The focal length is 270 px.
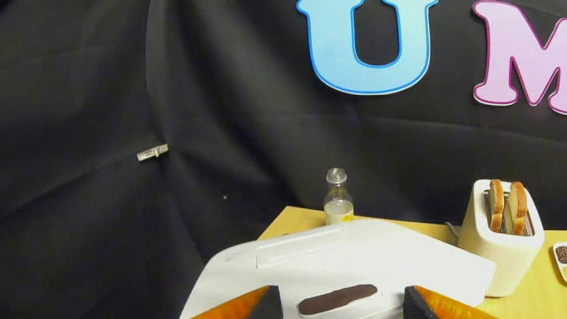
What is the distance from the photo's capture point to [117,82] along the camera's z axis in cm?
66.7

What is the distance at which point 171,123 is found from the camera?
81.5 cm

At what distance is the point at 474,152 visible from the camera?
517 millimetres

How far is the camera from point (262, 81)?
2.165 ft

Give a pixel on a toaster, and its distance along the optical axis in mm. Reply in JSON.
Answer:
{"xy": [500, 241], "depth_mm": 274}

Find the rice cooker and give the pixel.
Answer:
(335, 290)

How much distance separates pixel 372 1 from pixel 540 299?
788mm

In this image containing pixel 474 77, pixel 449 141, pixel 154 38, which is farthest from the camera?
pixel 154 38

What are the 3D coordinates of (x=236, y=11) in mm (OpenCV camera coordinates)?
(-145, -445, 604)

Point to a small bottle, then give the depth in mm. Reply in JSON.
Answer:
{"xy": [338, 197], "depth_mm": 510}

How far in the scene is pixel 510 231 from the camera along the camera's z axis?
0.960ft

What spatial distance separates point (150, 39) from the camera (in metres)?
0.709

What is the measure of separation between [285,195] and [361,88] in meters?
0.402

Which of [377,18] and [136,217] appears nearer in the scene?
[377,18]

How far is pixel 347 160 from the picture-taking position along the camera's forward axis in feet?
2.159

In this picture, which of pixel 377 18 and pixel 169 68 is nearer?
pixel 377 18

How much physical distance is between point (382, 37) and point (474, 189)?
16.56 inches

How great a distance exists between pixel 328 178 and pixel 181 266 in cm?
75.7

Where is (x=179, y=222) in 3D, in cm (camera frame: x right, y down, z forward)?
(-39.0, 25.3, 90.9)

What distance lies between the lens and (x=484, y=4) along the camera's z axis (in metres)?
0.367
